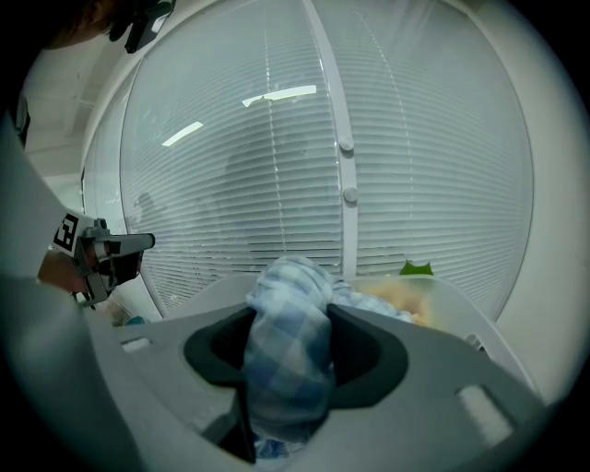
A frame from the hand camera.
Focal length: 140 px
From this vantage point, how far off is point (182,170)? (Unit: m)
0.374 m
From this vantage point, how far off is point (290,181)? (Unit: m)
0.339 m
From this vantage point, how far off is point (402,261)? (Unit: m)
0.328 m
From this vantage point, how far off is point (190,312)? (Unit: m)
0.161 m
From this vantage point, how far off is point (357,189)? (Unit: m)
0.304 m
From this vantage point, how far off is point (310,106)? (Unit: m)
0.277 m
